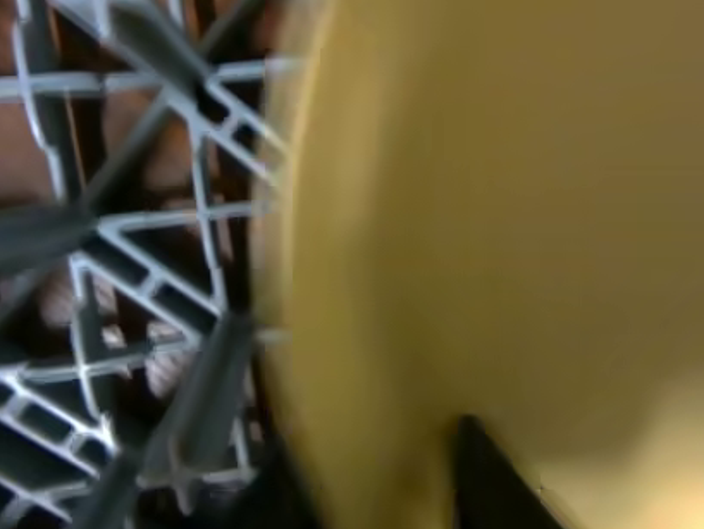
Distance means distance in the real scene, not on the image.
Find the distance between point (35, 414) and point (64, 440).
About 0.4 in
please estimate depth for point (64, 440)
About 6.5 in
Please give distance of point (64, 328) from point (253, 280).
About 2.3 in
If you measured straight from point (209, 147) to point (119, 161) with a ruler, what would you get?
About 1.0 in
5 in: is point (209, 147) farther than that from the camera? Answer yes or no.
Yes
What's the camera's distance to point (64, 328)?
About 6.6 in
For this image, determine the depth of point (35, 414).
About 6.5 in
